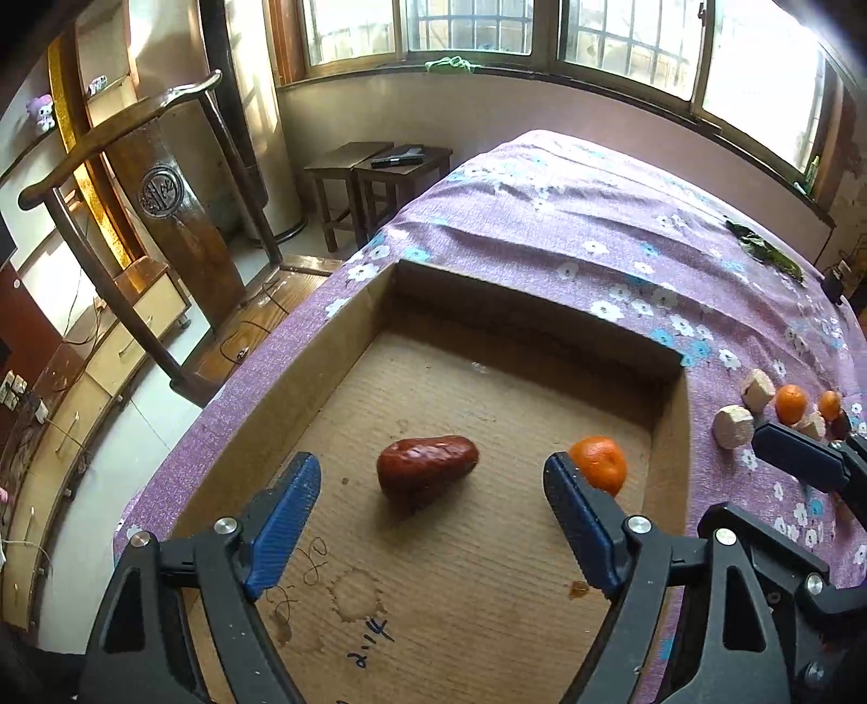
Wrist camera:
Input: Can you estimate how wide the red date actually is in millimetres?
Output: 43 mm
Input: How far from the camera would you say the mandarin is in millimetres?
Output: 135 mm
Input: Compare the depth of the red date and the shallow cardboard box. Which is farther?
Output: the shallow cardboard box
